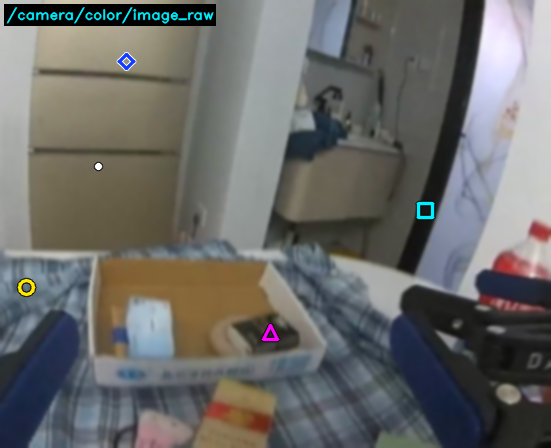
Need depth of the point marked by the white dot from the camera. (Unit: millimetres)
around 1112 mm
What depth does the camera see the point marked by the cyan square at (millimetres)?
around 2150 mm
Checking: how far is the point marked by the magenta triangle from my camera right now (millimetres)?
around 389 mm
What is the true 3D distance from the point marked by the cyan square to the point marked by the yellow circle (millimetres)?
around 2152 mm
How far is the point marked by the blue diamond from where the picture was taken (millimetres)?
around 1017 mm
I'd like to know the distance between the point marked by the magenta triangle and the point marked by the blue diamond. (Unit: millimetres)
around 989 mm
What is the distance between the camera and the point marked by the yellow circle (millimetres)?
around 385 mm
